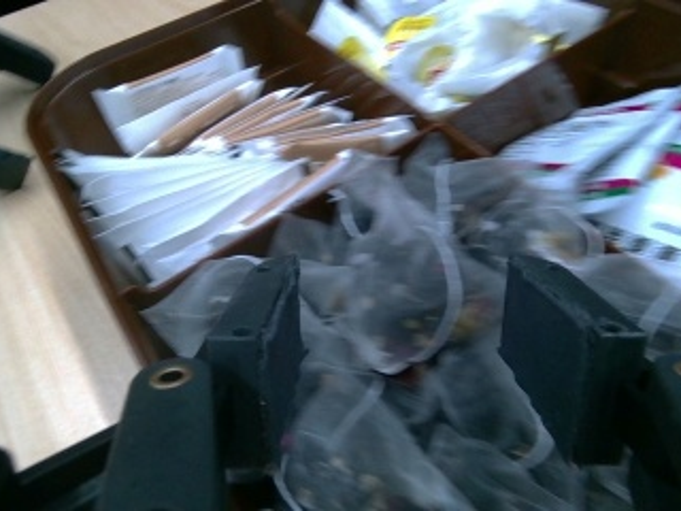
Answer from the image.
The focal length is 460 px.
<question>Compared with the spot at pixel (x=675, y=54), is the spot at pixel (x=616, y=237) closer to the camera? Format: JSON</question>
<answer>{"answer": true}</answer>
<question>In terms of depth, which comes first from the camera: the spot at pixel (x=675, y=182) or the spot at pixel (x=30, y=265)? Format: JSON</question>
<answer>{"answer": "spot at pixel (x=675, y=182)"}</answer>
<question>Kindly provide the distance between the spot at pixel (x=675, y=54) and the spot at pixel (x=675, y=182). Report lengths in m. Format: JSON</question>
<answer>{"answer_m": 0.087}</answer>
<question>Please compute the straight-line distance between the spot at pixel (x=328, y=241) and the spot at pixel (x=30, y=265). Report lengths in m. Format: JSON</question>
<answer>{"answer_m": 0.159}</answer>
<question>How far does the spot at pixel (x=328, y=241) lie from the point of view of this shot? Report lengths in m. Format: JSON</question>
<answer>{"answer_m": 0.151}</answer>
<question>depth from camera for the spot at pixel (x=52, y=167)
Report lengths in m. Format: JSON</question>
<answer>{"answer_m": 0.173}</answer>
